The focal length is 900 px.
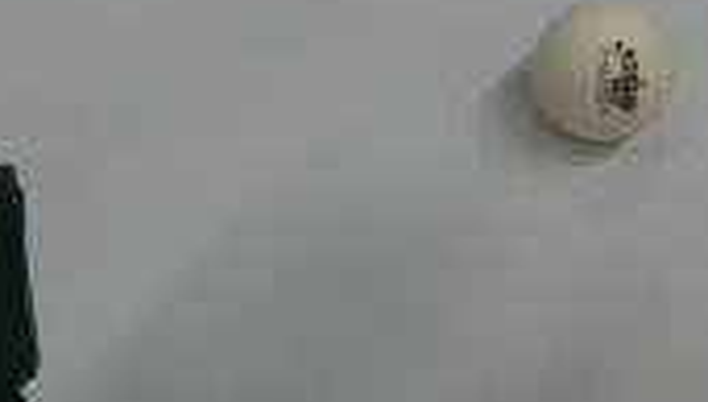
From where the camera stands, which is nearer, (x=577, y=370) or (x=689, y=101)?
(x=577, y=370)

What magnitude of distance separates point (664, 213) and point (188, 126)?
0.466 ft

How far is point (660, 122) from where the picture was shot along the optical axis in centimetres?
26.6

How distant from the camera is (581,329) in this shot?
23.3cm

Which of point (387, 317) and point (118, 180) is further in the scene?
point (118, 180)

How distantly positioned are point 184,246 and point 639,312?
124 millimetres

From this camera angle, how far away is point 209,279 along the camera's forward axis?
0.808ft

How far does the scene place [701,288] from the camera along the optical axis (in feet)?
0.777

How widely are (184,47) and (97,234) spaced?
0.071 meters

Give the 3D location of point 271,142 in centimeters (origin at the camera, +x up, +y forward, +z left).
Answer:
(1.7, 26.9, 2.4)

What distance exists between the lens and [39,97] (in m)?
0.283

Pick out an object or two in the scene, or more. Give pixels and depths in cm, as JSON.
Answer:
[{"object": "ball", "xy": [606, 68], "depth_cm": 23.5}]

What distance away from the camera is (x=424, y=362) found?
230mm

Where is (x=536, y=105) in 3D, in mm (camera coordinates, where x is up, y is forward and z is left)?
(29, 271, -56)

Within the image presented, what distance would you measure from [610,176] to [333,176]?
0.080 meters

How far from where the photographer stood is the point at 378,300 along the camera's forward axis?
0.240 m

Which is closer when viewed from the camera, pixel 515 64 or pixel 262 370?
pixel 262 370

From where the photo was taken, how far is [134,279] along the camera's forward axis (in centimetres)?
24.7
